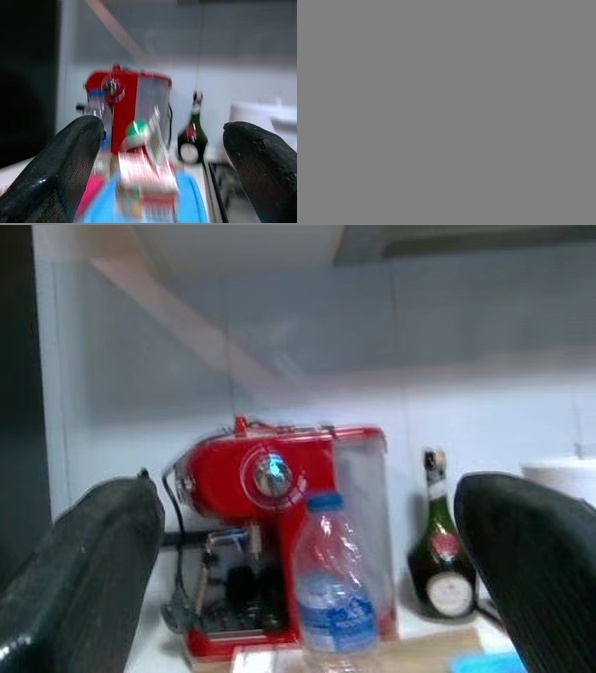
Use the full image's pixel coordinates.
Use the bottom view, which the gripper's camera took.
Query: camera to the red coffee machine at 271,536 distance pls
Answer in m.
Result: 0.588 m
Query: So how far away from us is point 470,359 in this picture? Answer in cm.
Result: 79.2 cm
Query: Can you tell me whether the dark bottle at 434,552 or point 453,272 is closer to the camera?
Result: the dark bottle at 434,552
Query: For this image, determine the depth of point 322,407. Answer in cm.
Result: 75.8 cm
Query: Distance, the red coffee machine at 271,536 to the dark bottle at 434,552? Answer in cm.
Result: 22.3 cm
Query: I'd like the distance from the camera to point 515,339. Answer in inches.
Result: 31.8 in
